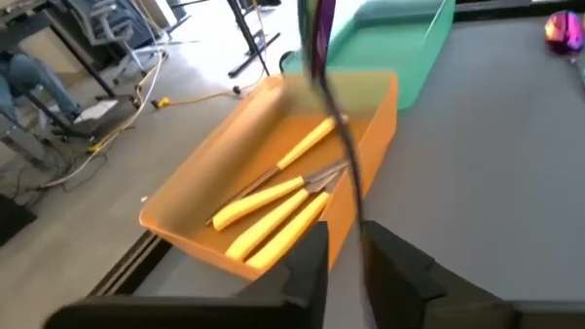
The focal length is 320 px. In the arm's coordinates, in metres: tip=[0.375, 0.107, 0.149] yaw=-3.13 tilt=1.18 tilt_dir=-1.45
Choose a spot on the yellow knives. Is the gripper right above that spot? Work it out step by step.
Yellow knives: at (265, 199)
Spot straight below the gripper: below the picture
Error right in the picture ~ -0.106 m
Error up in the picture ~ 0.170 m
Picture right, in the arm's axes = (cos(yaw), sin(yaw)) = (cos(-3.13), sin(-3.13)) = (-1.000, -0.012)
Picture up, in the arm's axes = (-sin(yaw), cos(yaw)) = (0.012, -1.000)
Move = error right * picture right + error up * picture up = -0.106 * (-1.000, -0.012) + 0.170 * (0.012, -1.000) = (0.108, -0.169) m
Target = tip + move = (0.375, 0.107) + (0.108, -0.169) = (0.483, -0.062) m
Distance to move = sqrt(0.108**2 + (-0.169)**2) = 0.201 m
Lined up (within 0.02 m)? 0.201 >= 0.02, so no
